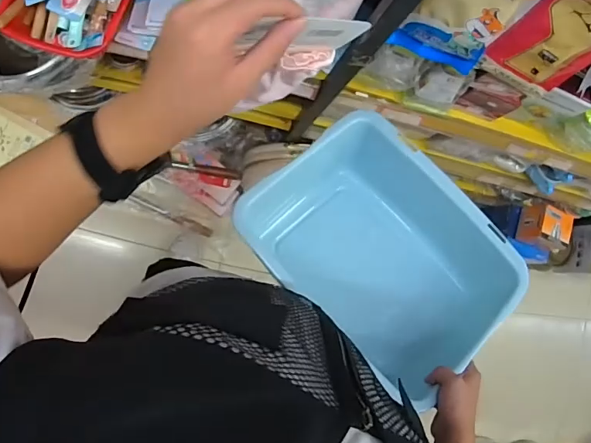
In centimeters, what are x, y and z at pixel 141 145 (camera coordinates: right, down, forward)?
(-10.5, -5.2, 31.1)

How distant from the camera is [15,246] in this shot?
29.8cm

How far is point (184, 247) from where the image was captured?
1.40 metres

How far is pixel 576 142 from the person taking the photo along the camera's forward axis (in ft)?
3.02

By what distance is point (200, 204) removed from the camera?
1291 millimetres

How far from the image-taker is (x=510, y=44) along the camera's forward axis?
58.8 cm

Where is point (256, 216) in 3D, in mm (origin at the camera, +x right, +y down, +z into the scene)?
(-52, -6, 629)

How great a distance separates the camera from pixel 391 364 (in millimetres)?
658

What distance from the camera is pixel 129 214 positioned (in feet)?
4.49

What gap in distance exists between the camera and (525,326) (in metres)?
1.71

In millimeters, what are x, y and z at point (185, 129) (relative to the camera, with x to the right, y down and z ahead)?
(-74, -62, 310)

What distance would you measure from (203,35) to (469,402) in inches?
20.31

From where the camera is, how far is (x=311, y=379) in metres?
0.31
